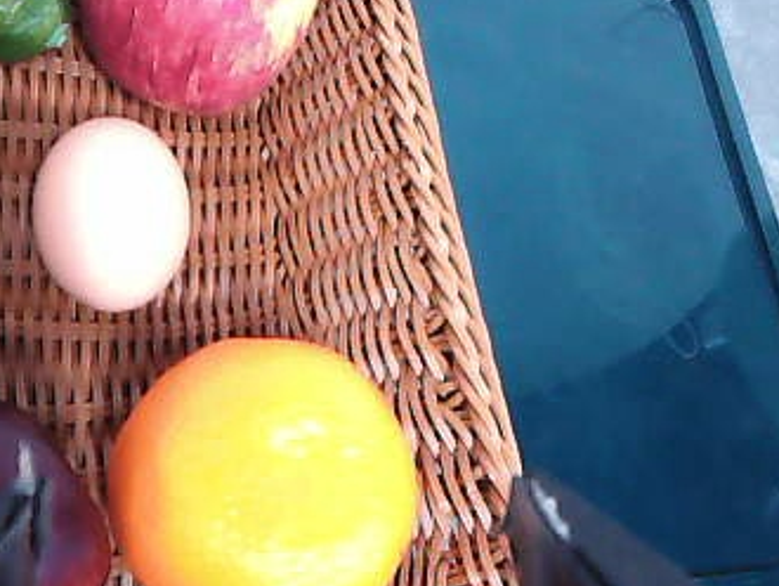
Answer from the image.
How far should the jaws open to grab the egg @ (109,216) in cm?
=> 4.3 cm
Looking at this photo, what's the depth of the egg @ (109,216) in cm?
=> 28.6 cm
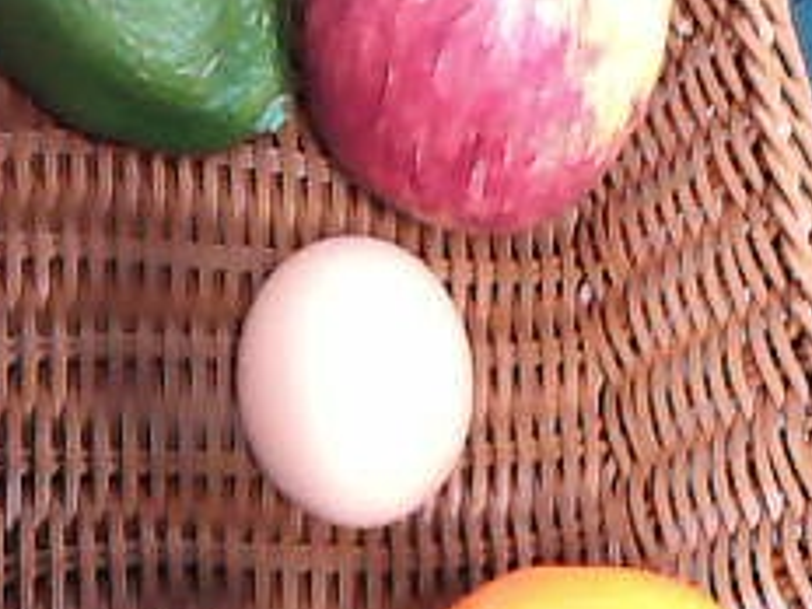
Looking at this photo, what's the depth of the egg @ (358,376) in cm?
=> 28.2 cm
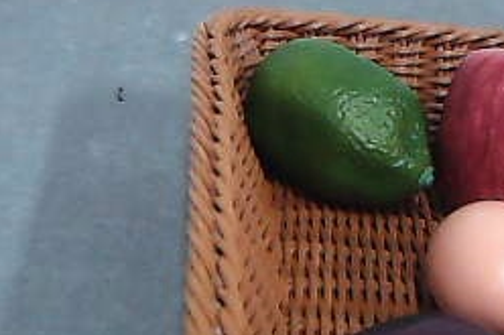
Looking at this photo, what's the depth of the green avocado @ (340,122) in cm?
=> 34.7 cm
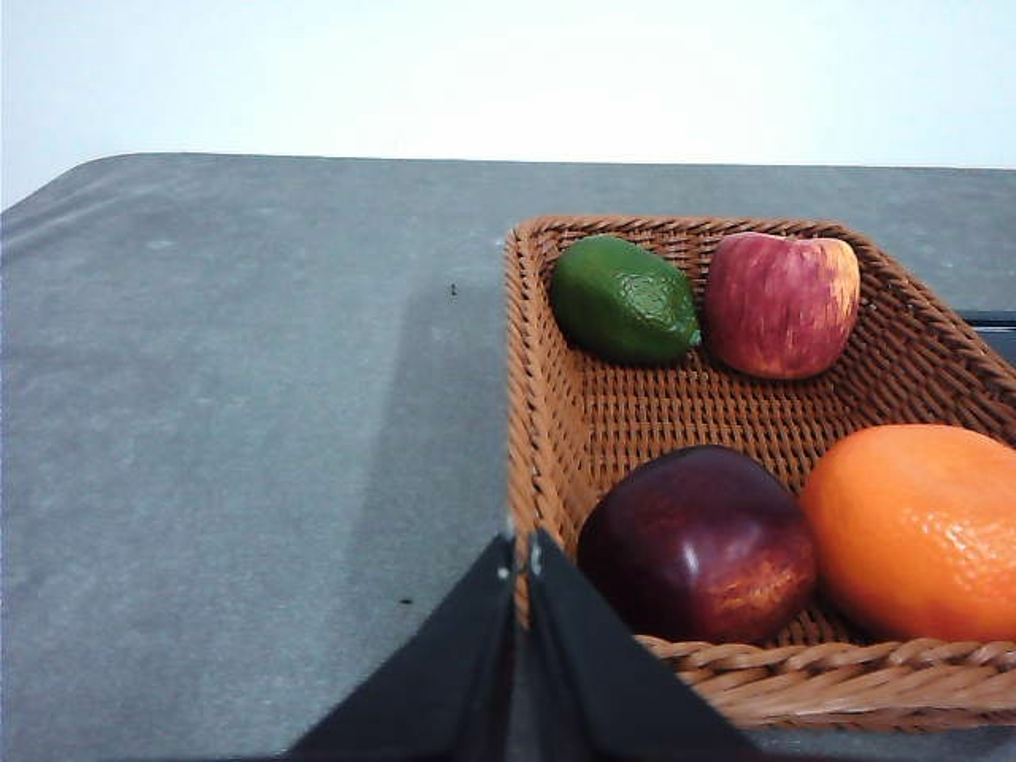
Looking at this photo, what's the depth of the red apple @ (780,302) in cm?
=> 32.5 cm
